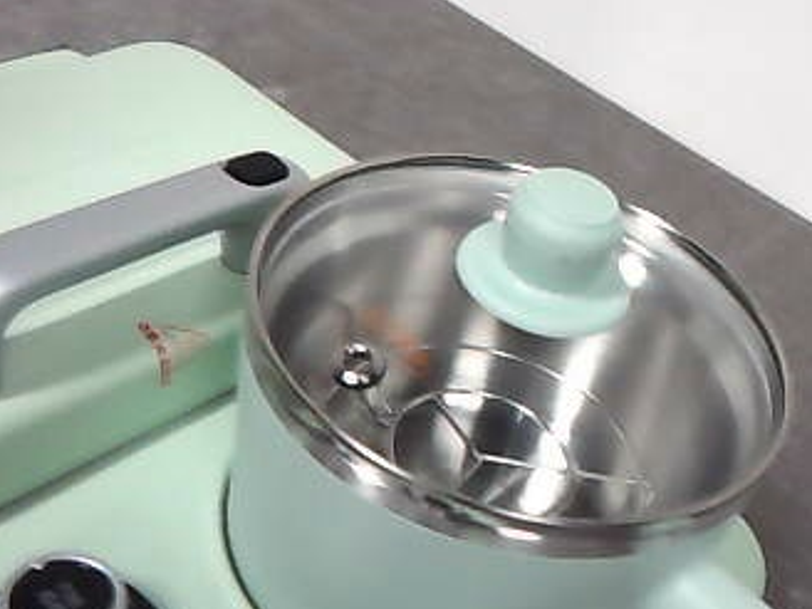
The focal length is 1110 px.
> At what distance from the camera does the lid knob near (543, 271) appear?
Approx. 28.9 cm.
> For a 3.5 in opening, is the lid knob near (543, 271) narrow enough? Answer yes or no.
Yes.
